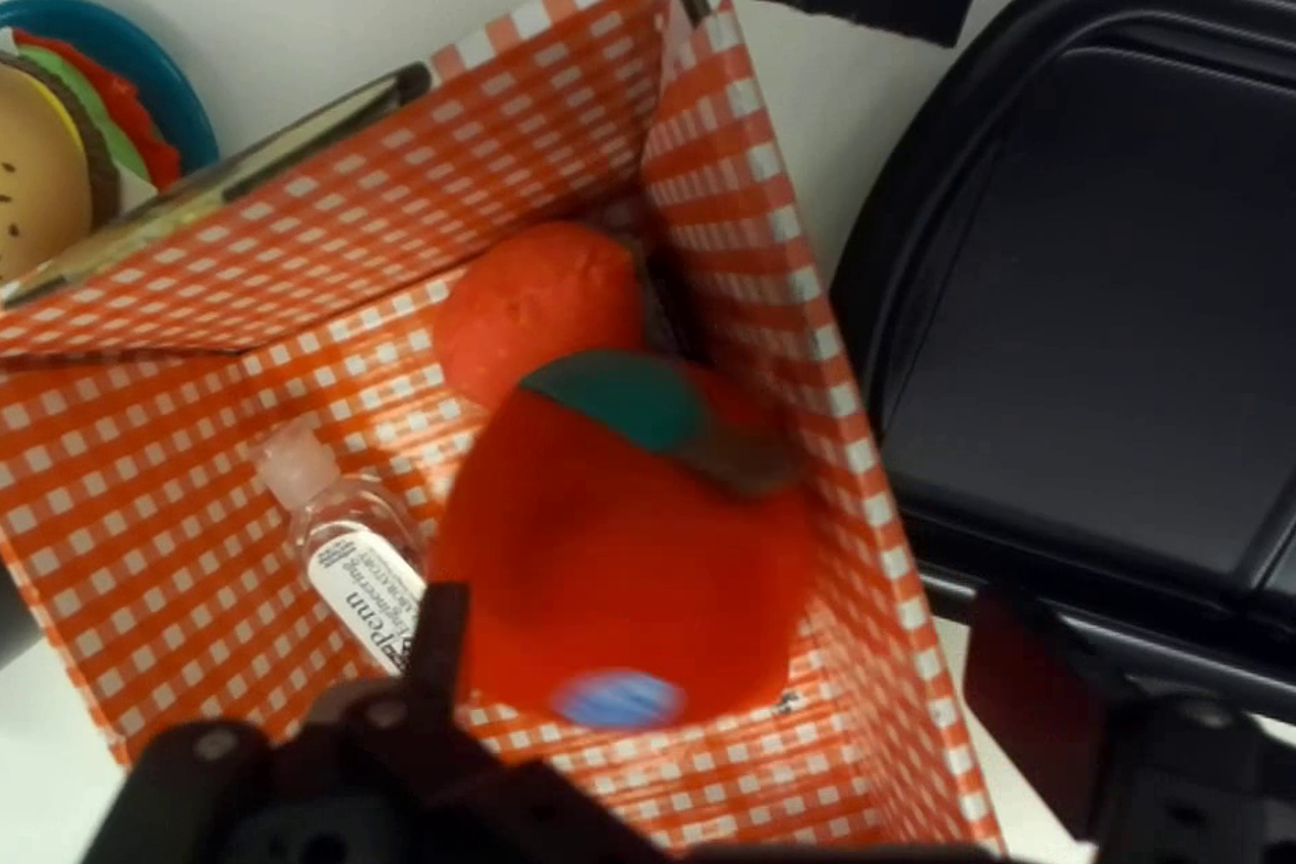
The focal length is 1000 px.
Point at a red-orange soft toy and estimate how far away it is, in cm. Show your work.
Pixel: (541, 305)
Edge pixels: (436, 347), (635, 267)
Size in pixels = sqrt((635 - 436)^2 + (347 - 267)^2) = 214 px
Actual size ≈ 4.9 cm
Distance from the camera = focal length * actual size / size in pixels = 1000 * 4.9 / 214 = 22.9 cm
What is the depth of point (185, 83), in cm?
27.5
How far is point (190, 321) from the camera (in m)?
0.252
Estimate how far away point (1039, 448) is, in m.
0.264
